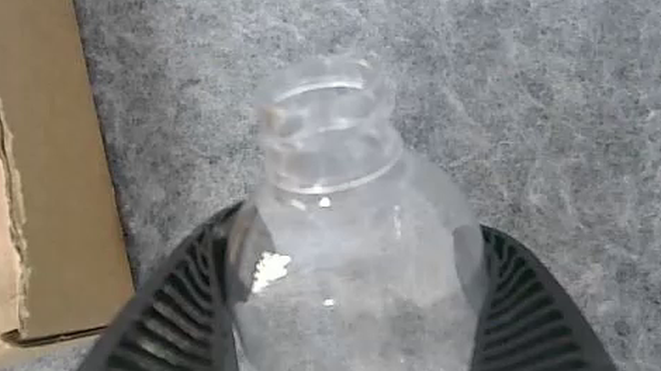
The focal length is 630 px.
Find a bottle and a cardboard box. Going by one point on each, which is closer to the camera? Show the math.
Bottle: at (357, 280), depth ≈ 11.6 cm
Cardboard box: at (30, 274), depth ≈ 15.0 cm
Compare the depths: 11.6 < 15.0
Closer to the camera: bottle
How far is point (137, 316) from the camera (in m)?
0.10
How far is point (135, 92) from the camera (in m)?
0.22
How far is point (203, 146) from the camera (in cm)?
20.7
